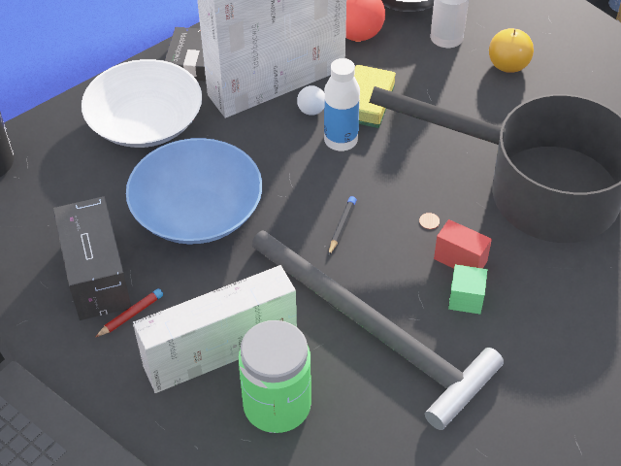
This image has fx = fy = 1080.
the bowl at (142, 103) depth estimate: 1.50 metres
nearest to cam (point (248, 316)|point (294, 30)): point (248, 316)
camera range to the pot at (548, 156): 1.43 metres
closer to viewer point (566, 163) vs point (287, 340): point (287, 340)
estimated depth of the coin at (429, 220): 1.36 metres
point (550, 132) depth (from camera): 1.42 metres
